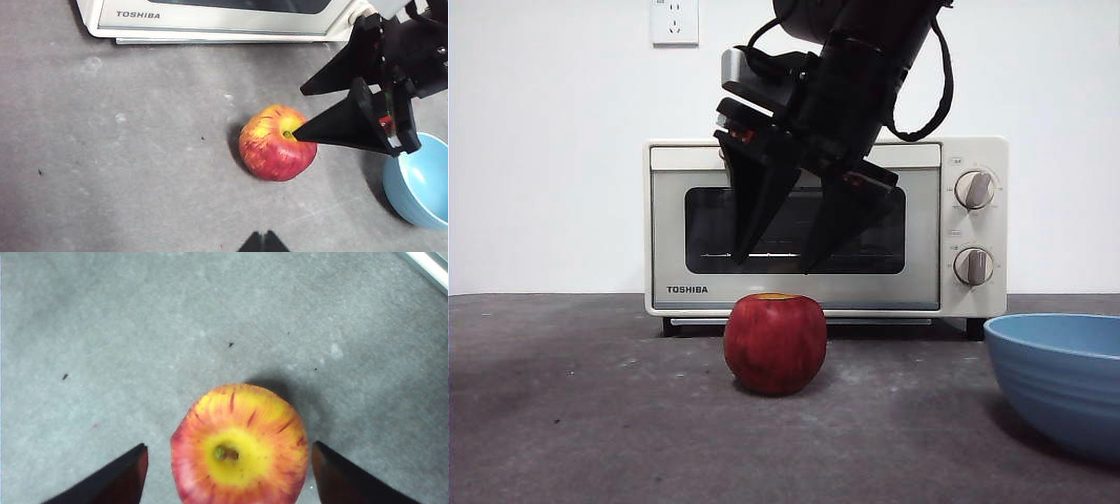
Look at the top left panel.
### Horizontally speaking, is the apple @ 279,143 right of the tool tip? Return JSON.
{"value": true}

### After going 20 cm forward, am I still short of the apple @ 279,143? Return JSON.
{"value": true}

